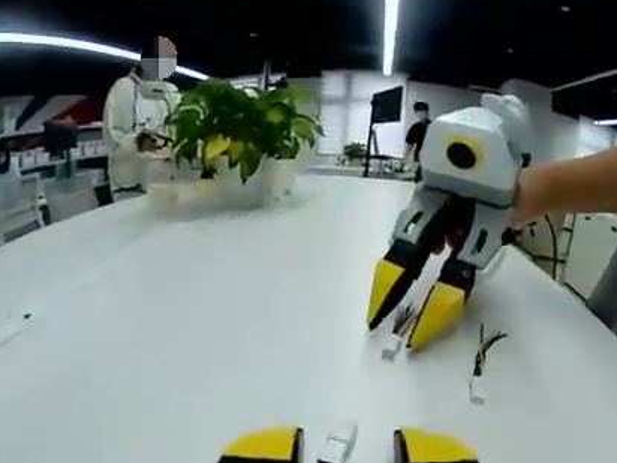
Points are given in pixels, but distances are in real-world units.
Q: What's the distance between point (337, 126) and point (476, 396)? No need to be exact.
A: about 5497 mm
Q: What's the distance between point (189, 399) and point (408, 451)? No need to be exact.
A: about 122 mm
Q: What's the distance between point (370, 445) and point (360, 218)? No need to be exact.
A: about 534 mm
